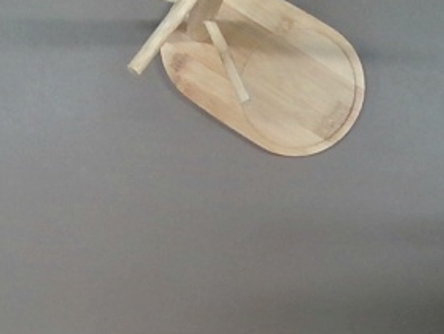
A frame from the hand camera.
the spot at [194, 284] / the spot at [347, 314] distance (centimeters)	17.0
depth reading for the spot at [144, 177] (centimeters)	64.1
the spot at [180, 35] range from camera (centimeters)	62.9
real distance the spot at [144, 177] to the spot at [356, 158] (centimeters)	22.4
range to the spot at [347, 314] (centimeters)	66.6
